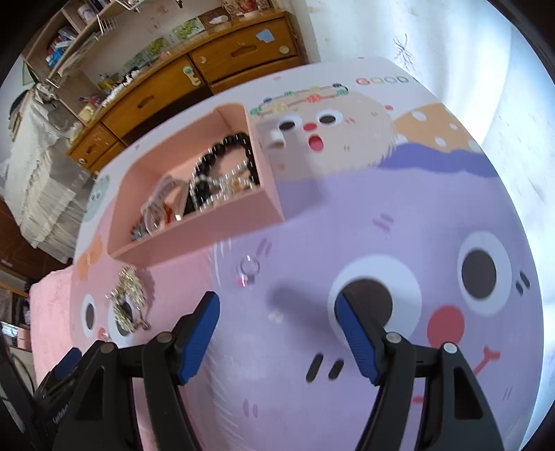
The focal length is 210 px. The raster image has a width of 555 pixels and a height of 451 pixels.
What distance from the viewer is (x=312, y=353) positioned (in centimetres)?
12.7

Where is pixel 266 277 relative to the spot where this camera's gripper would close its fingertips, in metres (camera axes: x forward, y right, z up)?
(0.027, -0.010, 0.008)

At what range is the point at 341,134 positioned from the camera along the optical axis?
0.606ft

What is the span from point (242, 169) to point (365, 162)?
0.376ft

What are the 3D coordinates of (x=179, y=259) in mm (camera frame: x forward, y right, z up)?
(186, -94, -19)

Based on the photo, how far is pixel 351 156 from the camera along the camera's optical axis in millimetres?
172

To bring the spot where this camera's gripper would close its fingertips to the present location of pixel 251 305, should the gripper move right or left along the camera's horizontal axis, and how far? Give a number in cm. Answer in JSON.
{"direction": "left", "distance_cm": 2.1}

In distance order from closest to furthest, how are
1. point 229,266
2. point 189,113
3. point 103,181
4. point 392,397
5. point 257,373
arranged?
point 392,397, point 257,373, point 229,266, point 189,113, point 103,181

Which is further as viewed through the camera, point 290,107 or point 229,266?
point 290,107

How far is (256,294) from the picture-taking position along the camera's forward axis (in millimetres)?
153

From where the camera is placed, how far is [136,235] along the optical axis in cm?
19.8

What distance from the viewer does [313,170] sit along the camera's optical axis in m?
0.178

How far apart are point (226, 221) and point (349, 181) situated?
103 mm

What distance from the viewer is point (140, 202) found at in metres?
0.220

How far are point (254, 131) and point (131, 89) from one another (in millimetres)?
766

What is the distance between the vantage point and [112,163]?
34.7 cm

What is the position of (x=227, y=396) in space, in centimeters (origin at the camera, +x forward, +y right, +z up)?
(12.8, -3.9, -12.2)

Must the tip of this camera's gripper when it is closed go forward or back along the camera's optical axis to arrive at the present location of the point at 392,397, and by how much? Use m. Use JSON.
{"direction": "back", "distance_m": 0.087}

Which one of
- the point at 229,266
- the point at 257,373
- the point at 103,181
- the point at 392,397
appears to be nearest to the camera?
the point at 392,397

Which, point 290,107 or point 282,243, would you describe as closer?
point 282,243

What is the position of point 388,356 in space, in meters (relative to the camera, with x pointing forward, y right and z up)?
(0.064, 0.042, -0.044)

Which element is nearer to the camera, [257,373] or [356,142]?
[257,373]

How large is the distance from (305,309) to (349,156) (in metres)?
0.135

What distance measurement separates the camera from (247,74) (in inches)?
22.41

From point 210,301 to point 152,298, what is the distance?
12.5 cm

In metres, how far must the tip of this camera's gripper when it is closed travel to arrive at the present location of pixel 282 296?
0.019

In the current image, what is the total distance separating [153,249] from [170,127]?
0.264 metres
